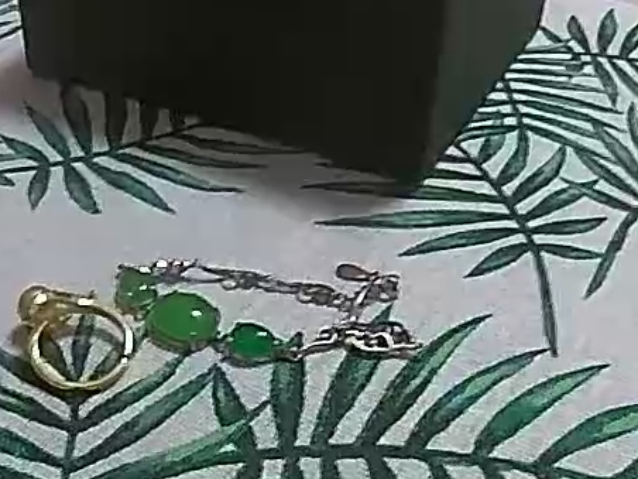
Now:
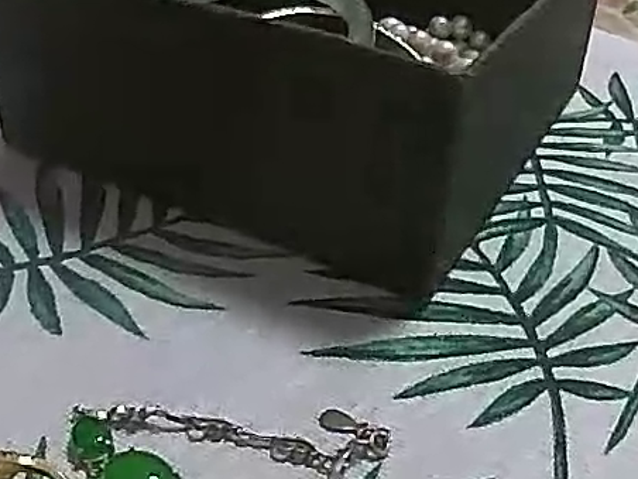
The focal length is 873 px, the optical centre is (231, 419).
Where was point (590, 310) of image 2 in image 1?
[562, 193]
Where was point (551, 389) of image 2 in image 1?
[533, 250]
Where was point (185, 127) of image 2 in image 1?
[204, 40]
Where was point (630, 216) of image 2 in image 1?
[591, 125]
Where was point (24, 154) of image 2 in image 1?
[48, 78]
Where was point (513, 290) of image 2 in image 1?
[493, 177]
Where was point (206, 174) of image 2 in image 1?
[222, 82]
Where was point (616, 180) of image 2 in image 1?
[577, 97]
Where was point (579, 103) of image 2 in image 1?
[541, 40]
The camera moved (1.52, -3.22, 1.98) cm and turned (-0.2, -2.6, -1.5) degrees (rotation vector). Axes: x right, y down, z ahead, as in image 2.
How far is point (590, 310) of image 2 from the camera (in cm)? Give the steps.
In image 1: (562, 193)
Lens distortion: too large to triangulate
Depth ~ 18.5 cm
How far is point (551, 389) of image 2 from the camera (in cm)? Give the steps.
In image 1: (533, 250)
Lens distortion: too large to triangulate
Depth ~ 17.0 cm
